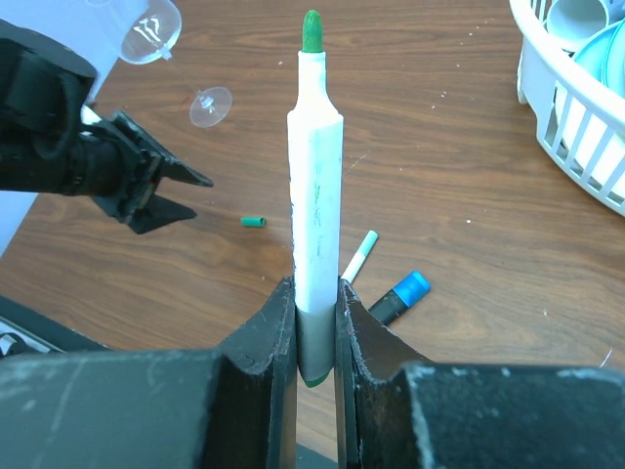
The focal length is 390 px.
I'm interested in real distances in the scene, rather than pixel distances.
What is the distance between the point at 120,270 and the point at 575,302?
578 millimetres

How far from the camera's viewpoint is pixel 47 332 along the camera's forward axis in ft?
1.874

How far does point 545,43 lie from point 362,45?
328 mm

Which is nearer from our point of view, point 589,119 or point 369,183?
point 589,119

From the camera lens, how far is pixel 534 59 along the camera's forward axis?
348 mm

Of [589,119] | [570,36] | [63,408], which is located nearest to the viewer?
[63,408]

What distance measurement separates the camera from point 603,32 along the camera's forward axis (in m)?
0.380

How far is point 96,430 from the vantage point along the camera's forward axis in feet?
0.099

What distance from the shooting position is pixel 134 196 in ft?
1.224

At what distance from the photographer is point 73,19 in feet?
2.327

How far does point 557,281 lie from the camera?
1.244 feet

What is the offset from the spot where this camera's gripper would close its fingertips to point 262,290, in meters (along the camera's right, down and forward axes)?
(-0.071, 0.044, 0.330)

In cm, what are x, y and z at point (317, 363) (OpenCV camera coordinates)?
(-0.1, 3.8, 11.9)

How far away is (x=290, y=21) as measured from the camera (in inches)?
25.38

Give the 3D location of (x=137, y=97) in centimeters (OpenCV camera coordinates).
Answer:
(-33.9, -26.5, 70.4)

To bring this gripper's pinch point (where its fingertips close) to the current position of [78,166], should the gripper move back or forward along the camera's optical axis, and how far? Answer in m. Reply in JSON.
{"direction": "forward", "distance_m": 0.176}

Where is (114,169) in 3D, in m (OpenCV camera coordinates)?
(-0.194, -0.067, 0.359)

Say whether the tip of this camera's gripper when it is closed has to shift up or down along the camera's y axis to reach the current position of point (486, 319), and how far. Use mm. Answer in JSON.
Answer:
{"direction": "down", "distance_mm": 62}

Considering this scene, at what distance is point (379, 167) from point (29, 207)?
639 mm

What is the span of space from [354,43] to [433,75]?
0.142 meters

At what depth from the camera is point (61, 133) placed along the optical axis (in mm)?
290

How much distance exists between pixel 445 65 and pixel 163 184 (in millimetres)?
449

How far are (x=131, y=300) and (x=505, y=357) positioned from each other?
0.478 meters

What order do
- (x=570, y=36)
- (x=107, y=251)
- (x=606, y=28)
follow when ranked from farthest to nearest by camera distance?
(x=107, y=251) > (x=570, y=36) > (x=606, y=28)

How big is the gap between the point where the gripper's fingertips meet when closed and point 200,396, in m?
0.115

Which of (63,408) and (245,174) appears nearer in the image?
(63,408)

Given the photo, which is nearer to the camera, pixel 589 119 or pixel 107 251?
pixel 589 119
